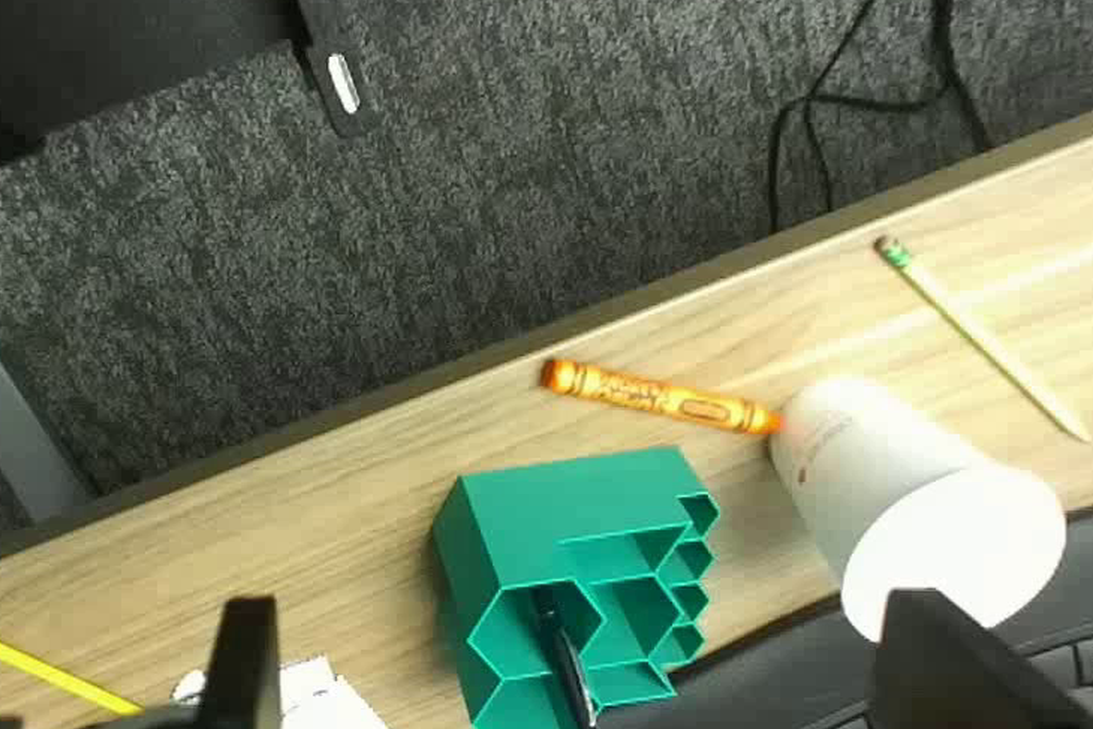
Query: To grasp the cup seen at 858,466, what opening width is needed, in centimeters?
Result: It's about 8.9 cm across.
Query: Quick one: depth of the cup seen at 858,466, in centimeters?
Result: The cup seen at 858,466 sits about 46.8 cm away.
